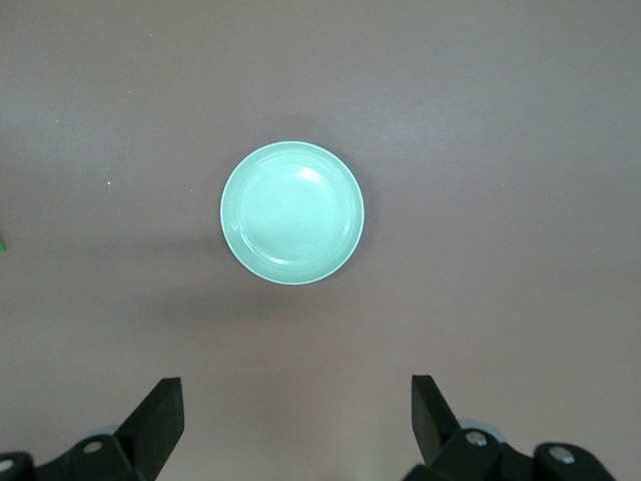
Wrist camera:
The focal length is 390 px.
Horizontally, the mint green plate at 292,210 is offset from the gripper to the left.
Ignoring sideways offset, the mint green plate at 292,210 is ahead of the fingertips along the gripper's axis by 40 centimeters.
